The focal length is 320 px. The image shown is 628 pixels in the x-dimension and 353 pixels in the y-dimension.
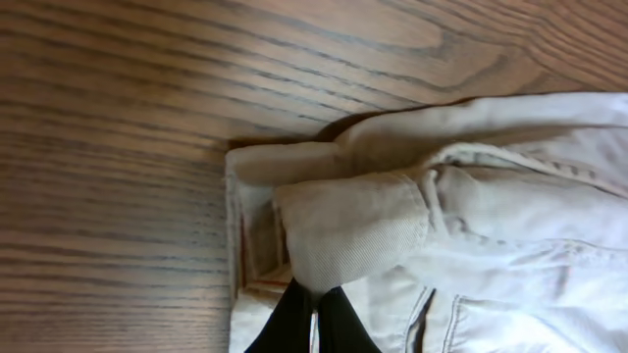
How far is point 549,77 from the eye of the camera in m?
0.175

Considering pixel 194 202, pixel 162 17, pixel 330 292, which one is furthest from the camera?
pixel 194 202

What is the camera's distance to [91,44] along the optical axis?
11.6 centimetres

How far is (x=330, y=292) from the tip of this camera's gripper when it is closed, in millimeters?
17

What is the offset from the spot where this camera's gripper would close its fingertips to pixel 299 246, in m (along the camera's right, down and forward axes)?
(-0.004, -0.013, 0.001)

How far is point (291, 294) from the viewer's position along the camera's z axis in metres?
0.078

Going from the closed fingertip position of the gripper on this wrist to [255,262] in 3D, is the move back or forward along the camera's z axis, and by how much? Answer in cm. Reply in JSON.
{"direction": "forward", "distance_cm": 4.8}

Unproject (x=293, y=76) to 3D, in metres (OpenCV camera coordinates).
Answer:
(-0.009, -0.044, 0.138)

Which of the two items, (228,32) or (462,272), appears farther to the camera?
(462,272)

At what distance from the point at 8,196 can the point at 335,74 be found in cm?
14.1

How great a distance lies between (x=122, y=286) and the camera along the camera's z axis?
0.146m

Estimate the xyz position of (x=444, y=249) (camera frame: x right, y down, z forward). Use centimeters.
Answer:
(6.0, 3.4, 14.8)

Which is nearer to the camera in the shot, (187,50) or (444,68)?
(187,50)

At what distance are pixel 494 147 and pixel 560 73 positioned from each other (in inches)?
2.59

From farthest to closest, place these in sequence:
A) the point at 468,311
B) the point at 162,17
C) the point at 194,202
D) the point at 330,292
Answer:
the point at 468,311
the point at 194,202
the point at 162,17
the point at 330,292

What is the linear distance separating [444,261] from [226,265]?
0.107 meters

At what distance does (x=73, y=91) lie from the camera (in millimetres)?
119

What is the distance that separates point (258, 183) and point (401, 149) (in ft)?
0.229

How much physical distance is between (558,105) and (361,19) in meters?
0.126

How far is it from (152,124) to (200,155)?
2.2cm

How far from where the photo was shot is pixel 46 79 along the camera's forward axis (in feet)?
0.379

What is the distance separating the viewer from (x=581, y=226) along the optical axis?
0.166 meters

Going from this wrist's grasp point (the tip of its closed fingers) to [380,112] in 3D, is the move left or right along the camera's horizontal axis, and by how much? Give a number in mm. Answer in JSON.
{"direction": "right", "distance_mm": 32}

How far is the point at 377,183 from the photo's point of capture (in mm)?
120

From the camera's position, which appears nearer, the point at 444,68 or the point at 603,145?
the point at 444,68

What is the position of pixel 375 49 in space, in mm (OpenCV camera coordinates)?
(27, -58, 144)

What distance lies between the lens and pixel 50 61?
0.114 meters
